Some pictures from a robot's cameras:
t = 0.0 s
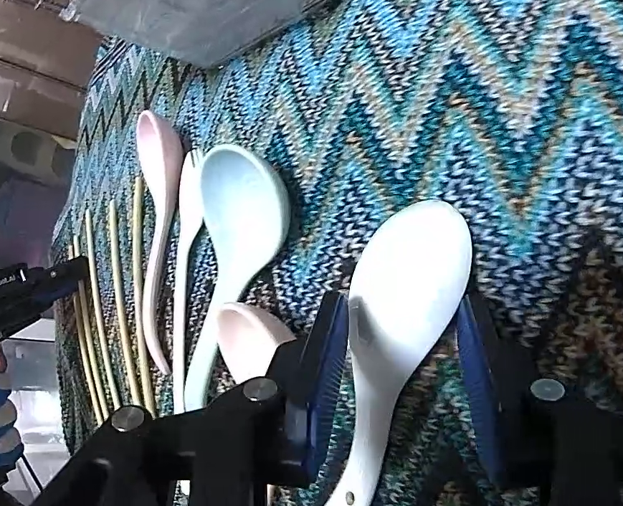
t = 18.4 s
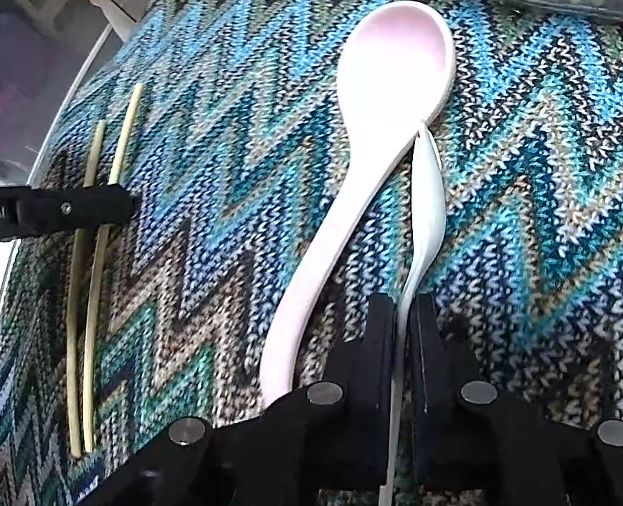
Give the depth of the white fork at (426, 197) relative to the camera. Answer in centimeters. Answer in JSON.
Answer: {"estimate_cm": 13}
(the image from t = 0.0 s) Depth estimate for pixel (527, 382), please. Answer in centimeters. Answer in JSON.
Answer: {"estimate_cm": 8}
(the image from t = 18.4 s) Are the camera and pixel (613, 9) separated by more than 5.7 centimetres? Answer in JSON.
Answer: {"estimate": true}
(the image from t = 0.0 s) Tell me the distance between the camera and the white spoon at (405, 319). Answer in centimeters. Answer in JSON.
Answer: {"estimate_cm": 13}
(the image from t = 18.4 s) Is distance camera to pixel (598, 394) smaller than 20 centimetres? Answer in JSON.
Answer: {"estimate": true}
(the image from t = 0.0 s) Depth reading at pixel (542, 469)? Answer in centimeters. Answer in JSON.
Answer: {"estimate_cm": 6}
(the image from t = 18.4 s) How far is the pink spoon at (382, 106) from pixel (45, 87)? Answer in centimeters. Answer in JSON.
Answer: {"estimate_cm": 100}
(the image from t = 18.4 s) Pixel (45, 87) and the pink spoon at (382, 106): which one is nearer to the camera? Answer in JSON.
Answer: {"estimate": "pink spoon at (382, 106)"}
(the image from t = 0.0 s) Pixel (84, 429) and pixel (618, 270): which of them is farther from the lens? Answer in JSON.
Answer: {"estimate": "pixel (84, 429)"}
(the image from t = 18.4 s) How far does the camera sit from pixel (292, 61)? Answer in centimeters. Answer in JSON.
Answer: {"estimate_cm": 18}
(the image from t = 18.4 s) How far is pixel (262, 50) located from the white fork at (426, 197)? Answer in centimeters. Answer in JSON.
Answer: {"estimate_cm": 12}
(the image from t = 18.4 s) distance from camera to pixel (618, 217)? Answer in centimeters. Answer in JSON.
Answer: {"estimate_cm": 10}
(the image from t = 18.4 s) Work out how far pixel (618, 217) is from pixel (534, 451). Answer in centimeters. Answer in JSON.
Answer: {"estimate_cm": 8}
